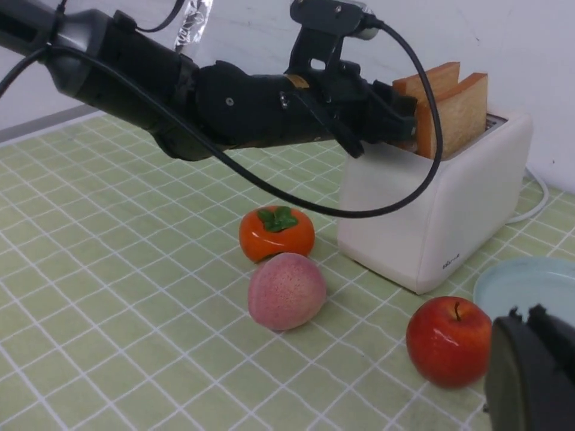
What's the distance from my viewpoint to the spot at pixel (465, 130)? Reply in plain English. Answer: The spot at pixel (465, 130) is at a depth of 55.6 centimetres.
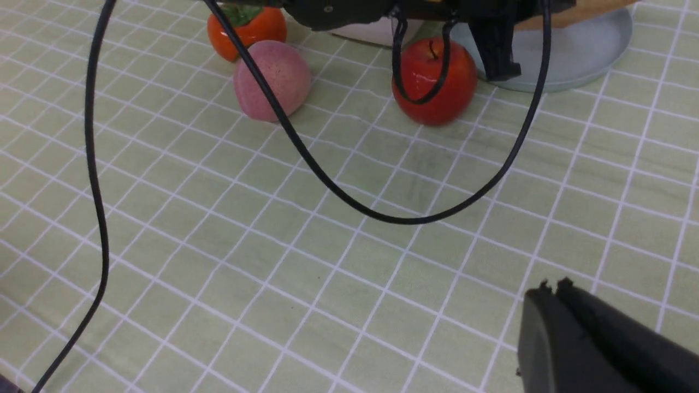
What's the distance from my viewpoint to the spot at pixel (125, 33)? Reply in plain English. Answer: The spot at pixel (125, 33) is at a depth of 66.4 centimetres.
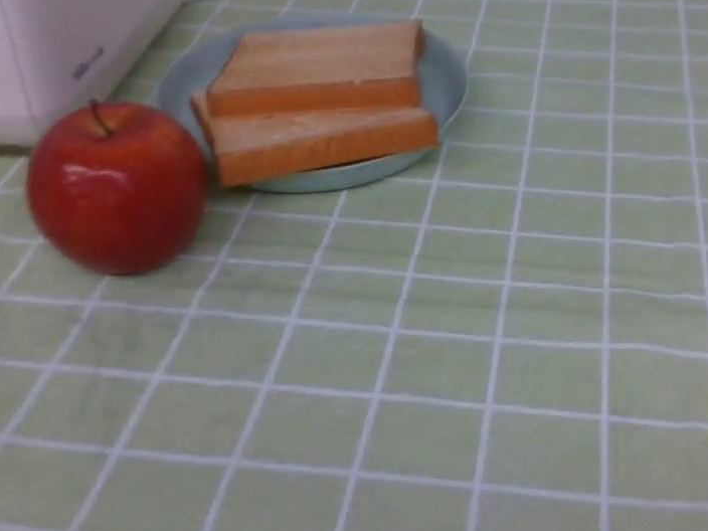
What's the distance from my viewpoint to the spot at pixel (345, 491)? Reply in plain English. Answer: The spot at pixel (345, 491) is at a depth of 34.5 centimetres.
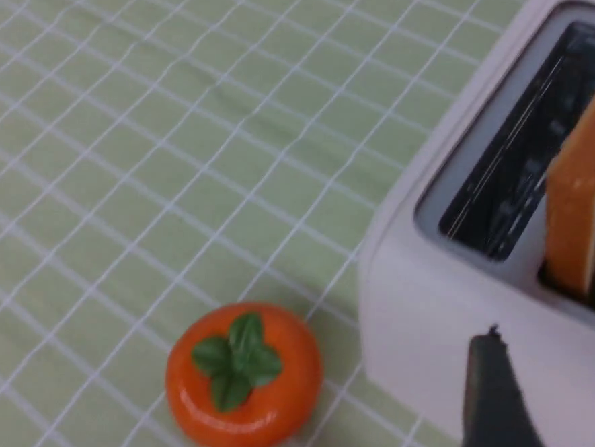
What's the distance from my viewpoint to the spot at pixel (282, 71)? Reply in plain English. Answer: The spot at pixel (282, 71) is at a depth of 53.2 centimetres.
